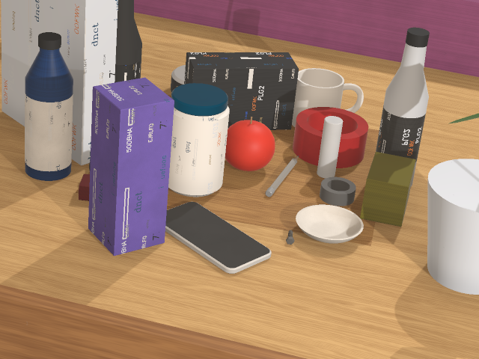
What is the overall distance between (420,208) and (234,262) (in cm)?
32.3

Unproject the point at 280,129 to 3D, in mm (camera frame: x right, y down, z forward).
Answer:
(63, -78, 1764)

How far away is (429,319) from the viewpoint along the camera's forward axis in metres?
1.35

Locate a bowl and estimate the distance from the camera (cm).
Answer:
(329, 224), 152.1 cm

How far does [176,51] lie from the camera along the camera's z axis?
2.00 meters

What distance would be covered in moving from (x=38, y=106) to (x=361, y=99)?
1.756 ft

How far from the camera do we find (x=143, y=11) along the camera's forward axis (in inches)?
84.40

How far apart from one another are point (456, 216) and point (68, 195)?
52.0cm

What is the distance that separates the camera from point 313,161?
1.67 metres

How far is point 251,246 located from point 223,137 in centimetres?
16.9

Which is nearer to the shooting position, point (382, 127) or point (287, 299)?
point (287, 299)

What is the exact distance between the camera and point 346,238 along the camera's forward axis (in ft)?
4.80

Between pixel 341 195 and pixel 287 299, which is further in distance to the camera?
pixel 341 195

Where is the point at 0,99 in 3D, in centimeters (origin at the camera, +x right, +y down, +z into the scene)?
(-37.2, -12.5, 177.1)

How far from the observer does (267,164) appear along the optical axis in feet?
5.45

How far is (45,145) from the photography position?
1.53 m

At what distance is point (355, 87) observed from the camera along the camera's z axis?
177.2 centimetres

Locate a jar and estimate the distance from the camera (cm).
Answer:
[198, 139], 151.0 cm

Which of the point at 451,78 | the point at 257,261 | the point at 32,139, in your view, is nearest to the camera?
the point at 257,261
